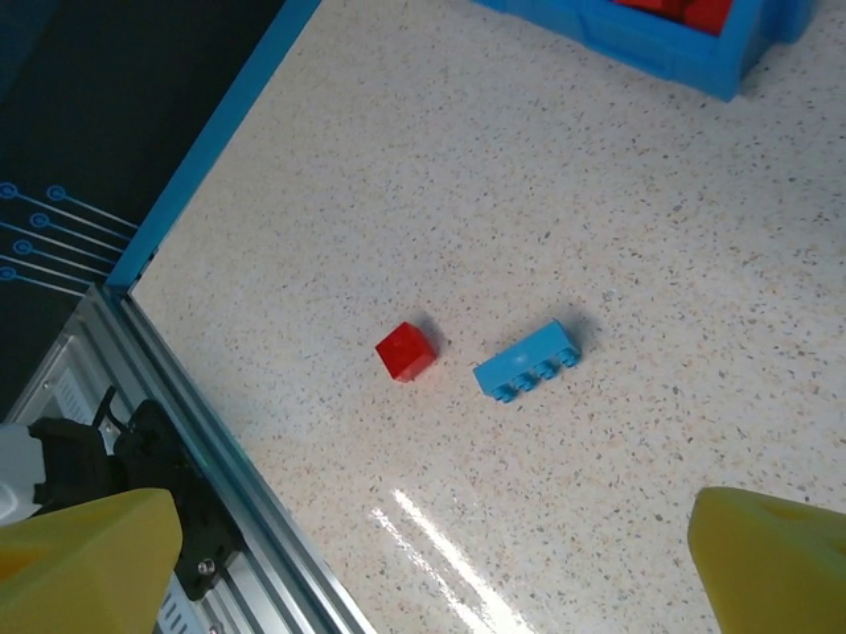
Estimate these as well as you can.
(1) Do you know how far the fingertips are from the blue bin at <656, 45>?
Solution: 32.6 cm
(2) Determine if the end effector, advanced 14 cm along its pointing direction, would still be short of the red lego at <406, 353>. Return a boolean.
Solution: true
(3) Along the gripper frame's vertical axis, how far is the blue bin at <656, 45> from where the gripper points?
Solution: up: 8.5 cm
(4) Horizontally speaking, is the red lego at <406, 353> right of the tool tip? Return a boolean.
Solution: false
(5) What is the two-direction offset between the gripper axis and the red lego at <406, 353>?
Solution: left: 1.6 cm, down: 11.4 cm
